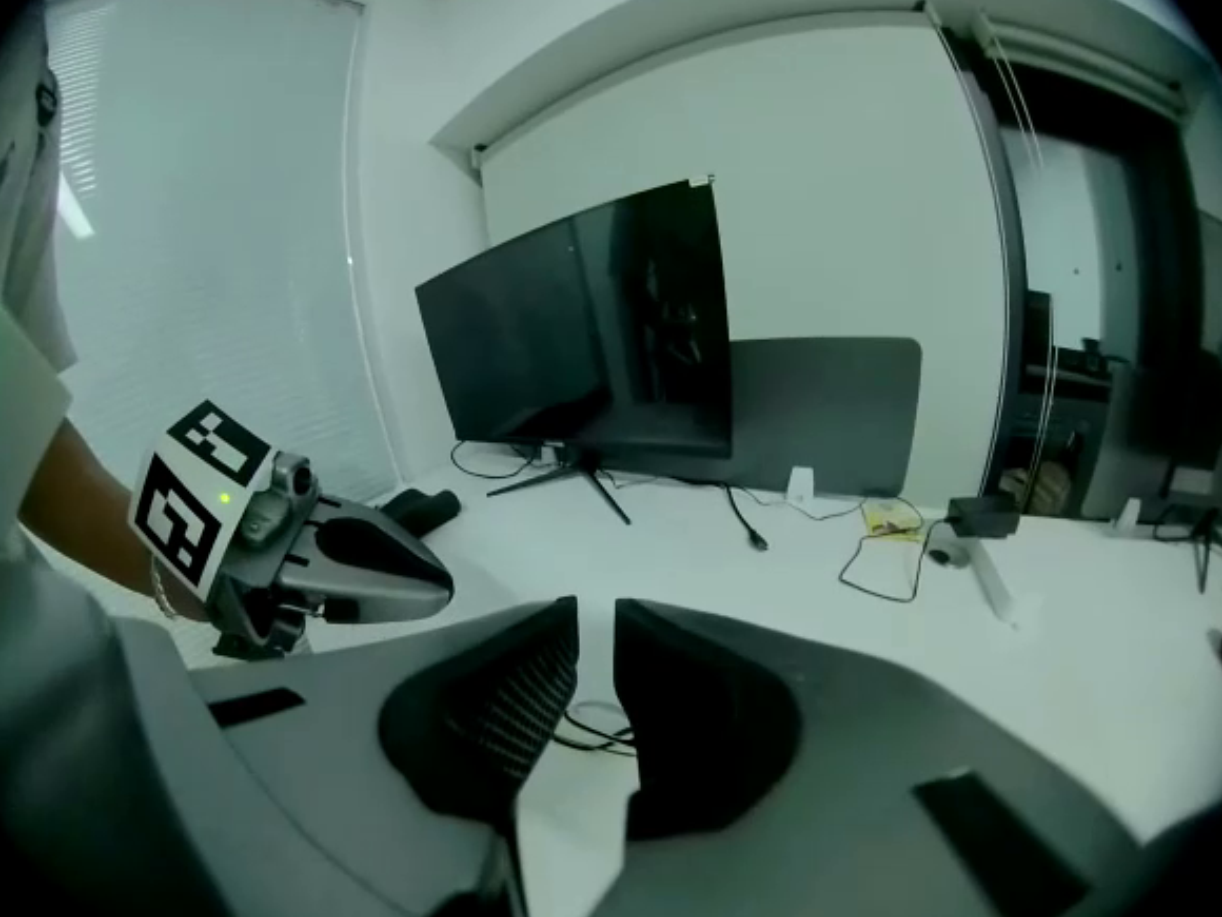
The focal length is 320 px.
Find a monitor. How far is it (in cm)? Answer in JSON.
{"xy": [580, 334], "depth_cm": 47.9}
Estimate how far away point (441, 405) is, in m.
0.929
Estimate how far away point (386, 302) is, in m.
0.774
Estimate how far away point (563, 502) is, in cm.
59.4
